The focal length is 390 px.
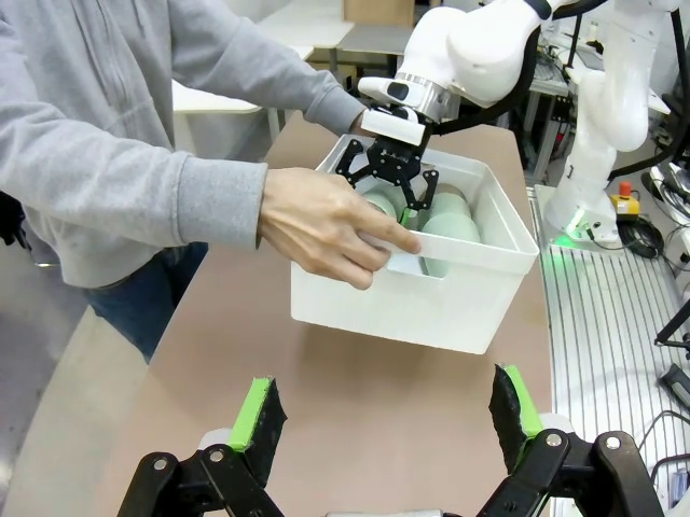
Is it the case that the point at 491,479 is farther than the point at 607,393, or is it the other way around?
the point at 607,393

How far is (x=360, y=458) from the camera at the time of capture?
0.452 meters

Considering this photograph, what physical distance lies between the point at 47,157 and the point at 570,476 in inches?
17.09

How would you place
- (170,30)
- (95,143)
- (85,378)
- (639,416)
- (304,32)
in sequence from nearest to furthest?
1. (95,143)
2. (170,30)
3. (639,416)
4. (85,378)
5. (304,32)

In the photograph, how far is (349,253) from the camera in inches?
12.89

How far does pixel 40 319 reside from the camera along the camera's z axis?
1629 millimetres

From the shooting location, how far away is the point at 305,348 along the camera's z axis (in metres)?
0.559

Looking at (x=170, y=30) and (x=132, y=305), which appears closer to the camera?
(x=170, y=30)

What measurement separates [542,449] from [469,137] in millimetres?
973

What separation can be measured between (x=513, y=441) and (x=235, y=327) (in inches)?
20.93

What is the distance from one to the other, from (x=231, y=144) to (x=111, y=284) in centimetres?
200.6

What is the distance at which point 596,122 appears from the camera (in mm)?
654

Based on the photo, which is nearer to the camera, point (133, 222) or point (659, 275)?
point (133, 222)

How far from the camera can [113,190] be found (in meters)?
0.304

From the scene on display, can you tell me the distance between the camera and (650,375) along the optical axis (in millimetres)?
629

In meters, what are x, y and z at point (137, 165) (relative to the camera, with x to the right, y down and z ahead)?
(-0.185, -0.089, 0.306)

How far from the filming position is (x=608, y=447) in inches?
3.01

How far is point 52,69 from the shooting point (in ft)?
1.087

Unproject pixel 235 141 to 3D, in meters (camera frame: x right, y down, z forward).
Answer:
(-0.740, -0.834, 2.474)

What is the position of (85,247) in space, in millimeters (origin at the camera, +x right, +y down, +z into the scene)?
(-409, -29, 522)

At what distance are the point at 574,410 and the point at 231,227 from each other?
0.666 meters

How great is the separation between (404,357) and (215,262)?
36.9 cm

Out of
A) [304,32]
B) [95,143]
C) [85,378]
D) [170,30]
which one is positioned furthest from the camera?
[304,32]
